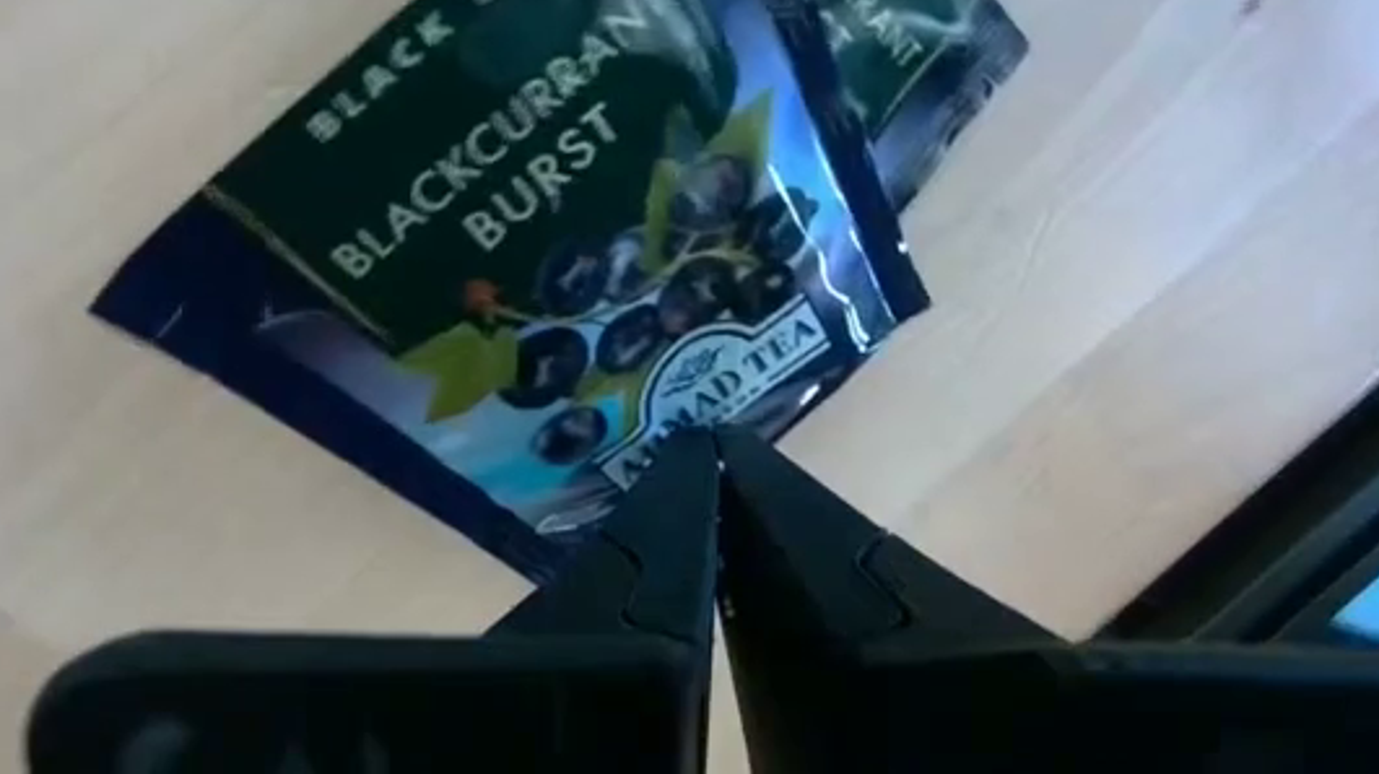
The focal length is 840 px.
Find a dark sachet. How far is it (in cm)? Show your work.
Location: (536, 255)
Edge pixels: (331, 448), (819, 24)
Size in pixels = sqrt((819 - 331)^2 + (448 - 24)^2) = 646 px
Real size: about 7.9 cm
Distance = focal length * real size / size in pixels = 840 * 7.9 / 646 = 10.3 cm
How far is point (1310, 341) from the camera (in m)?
0.14
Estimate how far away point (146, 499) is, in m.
0.10
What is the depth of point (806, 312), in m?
0.11
